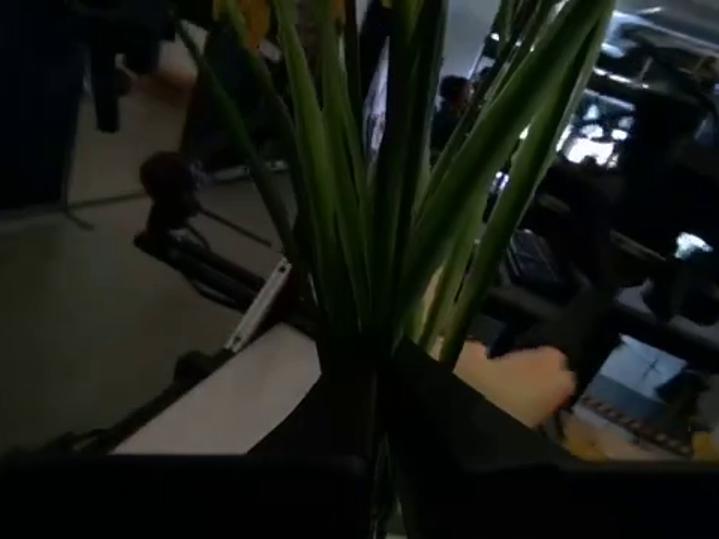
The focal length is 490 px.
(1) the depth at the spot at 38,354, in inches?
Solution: around 62.2 inches
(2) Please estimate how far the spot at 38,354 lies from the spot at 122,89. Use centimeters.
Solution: around 140.8 centimeters
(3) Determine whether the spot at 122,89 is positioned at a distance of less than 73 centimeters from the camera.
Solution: yes
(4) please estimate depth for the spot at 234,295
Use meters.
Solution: around 0.734 meters
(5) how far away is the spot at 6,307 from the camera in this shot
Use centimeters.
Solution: around 171.4 centimeters
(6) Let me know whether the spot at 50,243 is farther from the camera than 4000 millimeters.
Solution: no
